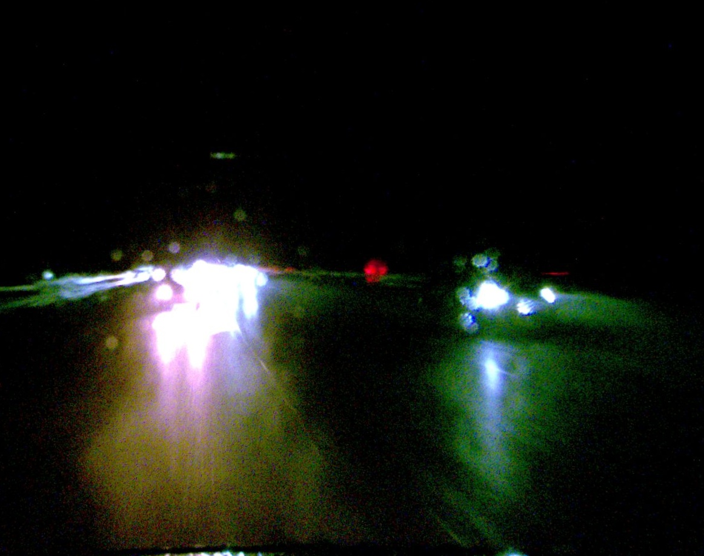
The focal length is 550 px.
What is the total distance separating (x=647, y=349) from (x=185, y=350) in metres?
8.20

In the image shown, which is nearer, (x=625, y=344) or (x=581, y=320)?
(x=625, y=344)

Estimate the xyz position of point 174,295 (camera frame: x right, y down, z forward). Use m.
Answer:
(-6.75, 0.69, 20.45)

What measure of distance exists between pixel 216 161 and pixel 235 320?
43.9 ft

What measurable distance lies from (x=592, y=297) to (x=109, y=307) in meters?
18.2

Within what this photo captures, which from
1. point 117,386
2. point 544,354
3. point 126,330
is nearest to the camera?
point 117,386

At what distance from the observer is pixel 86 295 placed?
2770 cm

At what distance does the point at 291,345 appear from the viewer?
37.8 ft

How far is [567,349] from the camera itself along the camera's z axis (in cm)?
1125

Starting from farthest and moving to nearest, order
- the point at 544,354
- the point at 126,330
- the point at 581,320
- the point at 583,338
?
the point at 581,320 → the point at 126,330 → the point at 583,338 → the point at 544,354

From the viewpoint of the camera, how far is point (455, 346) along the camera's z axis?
38.1ft

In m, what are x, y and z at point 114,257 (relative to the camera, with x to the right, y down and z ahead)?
(-26.90, -2.31, 59.54)

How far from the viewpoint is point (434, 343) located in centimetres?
1186

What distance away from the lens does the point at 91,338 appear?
12.3 metres

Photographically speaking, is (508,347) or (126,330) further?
(126,330)

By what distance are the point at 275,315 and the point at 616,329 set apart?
901 cm

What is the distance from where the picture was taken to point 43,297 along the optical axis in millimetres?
18503

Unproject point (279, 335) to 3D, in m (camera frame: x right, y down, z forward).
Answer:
(-1.66, 1.35, 12.93)

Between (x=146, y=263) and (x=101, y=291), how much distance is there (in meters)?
38.3

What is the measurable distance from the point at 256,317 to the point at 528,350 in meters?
8.78

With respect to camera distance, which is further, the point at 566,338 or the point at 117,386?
the point at 566,338

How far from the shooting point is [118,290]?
34515 millimetres

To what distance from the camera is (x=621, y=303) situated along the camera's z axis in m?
20.6
